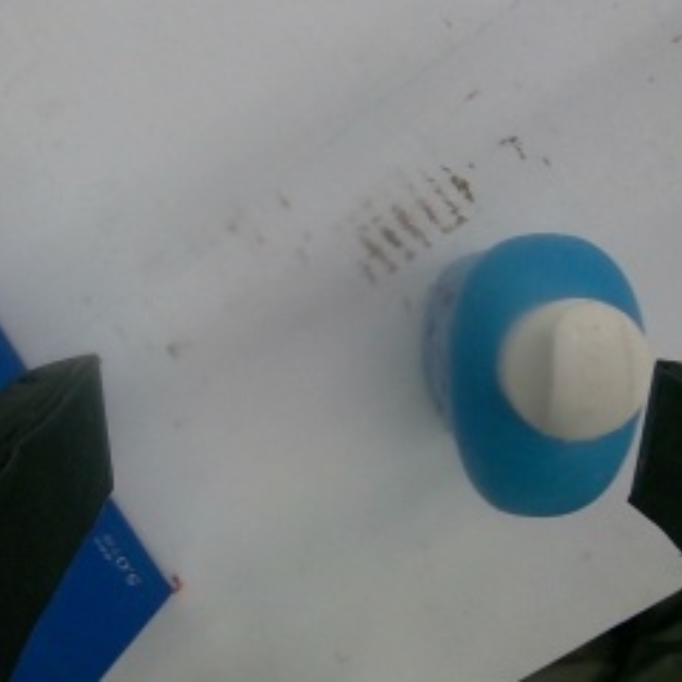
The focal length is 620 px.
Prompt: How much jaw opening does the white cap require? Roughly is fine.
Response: 0.03 meters

